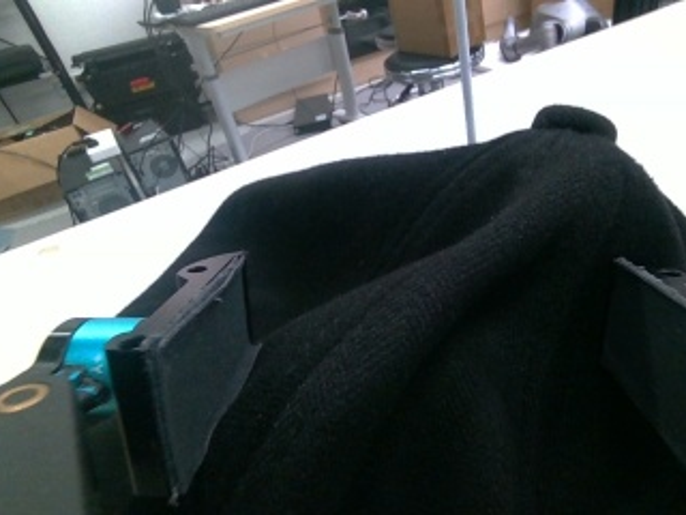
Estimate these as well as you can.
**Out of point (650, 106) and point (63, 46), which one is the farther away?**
point (63, 46)

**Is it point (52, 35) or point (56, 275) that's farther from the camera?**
point (52, 35)

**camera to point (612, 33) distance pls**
0.54m

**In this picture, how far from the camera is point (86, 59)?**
2.43m

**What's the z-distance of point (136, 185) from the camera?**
1.48m

